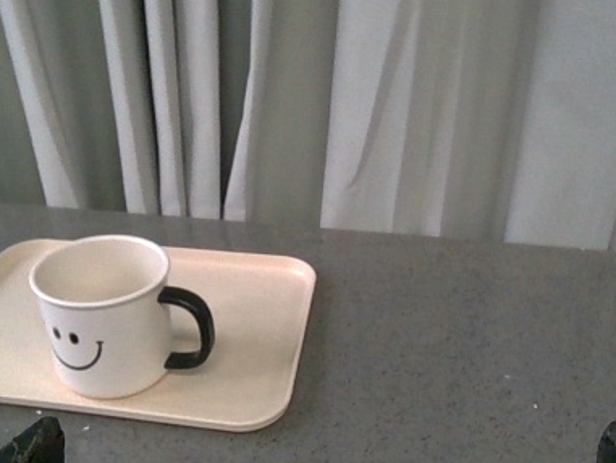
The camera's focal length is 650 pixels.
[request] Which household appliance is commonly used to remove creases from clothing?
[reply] An iron
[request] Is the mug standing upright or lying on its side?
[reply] Standing upright
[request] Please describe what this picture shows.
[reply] A white mug with a smiling face and a black handle rests on a pale tray on a speckled grey surface, with light curtains behind it.
[request] Has the point @ (244, 337) got more than 9 inches of space between it and the camera? True or false?
[reply] true
